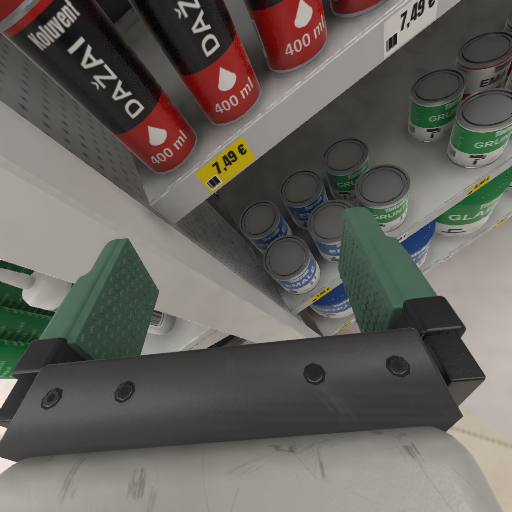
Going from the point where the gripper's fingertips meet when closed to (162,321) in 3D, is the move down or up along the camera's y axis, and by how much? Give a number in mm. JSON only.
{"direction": "down", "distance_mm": 111}

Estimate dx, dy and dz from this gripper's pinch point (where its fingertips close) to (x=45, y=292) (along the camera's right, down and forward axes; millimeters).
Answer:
(-229, 42, 173)

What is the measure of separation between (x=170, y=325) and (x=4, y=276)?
245 millimetres

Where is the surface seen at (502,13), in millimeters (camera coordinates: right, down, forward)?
(725, -714, 800)

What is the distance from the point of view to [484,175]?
641mm

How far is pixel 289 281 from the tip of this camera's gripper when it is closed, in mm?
496

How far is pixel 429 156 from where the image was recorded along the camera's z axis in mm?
715

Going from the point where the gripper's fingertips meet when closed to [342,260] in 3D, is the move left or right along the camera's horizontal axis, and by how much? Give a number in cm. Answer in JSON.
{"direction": "right", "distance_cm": 4.8}

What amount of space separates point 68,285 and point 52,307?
0.098 feet

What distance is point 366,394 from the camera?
5.5cm

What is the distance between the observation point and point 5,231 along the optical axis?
0.572ft

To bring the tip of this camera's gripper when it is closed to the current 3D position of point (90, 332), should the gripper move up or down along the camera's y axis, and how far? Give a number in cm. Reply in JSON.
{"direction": "down", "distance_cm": 2.6}

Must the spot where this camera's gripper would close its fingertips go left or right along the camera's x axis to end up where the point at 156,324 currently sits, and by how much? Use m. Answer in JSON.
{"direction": "left", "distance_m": 0.157}

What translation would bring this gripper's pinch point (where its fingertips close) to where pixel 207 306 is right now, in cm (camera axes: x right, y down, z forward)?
(-5.6, 6.7, 22.6)

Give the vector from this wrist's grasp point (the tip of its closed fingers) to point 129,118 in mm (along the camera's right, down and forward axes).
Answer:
(-102, -118, 104)

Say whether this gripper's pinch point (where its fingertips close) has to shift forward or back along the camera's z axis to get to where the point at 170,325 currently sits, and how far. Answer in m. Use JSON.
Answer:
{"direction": "forward", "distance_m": 0.346}

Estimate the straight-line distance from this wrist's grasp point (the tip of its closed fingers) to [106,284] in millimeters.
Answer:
58

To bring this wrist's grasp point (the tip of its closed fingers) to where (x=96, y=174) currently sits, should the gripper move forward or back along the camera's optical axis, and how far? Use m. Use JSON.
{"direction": "forward", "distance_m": 0.106}

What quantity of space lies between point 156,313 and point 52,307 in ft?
0.501

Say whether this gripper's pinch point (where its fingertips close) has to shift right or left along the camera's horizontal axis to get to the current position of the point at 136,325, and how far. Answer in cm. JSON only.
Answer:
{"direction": "left", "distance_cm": 4.5}
